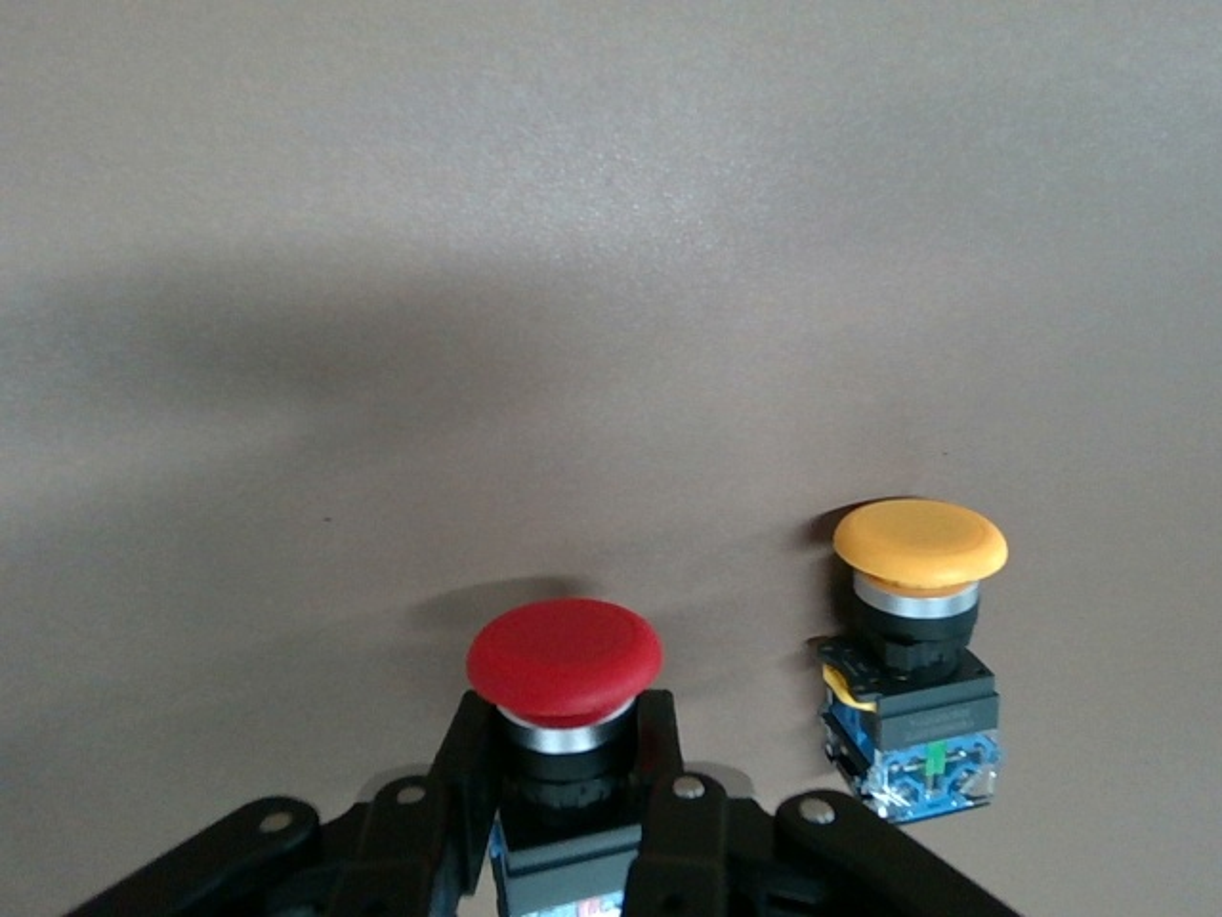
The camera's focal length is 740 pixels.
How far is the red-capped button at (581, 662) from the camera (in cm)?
14.6
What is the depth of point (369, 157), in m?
0.152
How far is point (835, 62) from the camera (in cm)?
16.6
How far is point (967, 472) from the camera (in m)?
0.198
